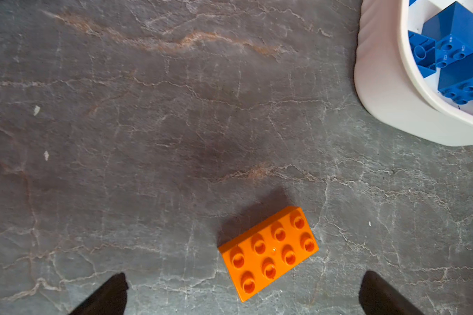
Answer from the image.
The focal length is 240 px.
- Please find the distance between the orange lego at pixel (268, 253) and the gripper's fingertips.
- 3 inches
